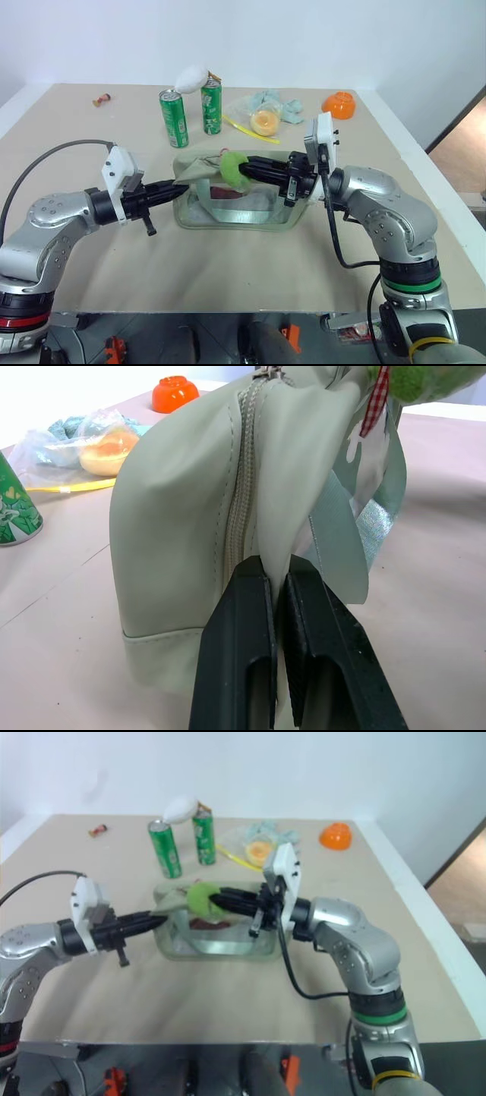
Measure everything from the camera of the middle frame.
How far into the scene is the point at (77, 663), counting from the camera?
Close to 20.7 cm.
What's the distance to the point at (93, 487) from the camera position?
Close to 37.9 cm.
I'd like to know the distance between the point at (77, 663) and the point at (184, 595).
I get 15.1 cm.
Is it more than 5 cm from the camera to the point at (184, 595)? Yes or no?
Yes.
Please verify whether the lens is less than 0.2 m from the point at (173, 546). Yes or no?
Yes.
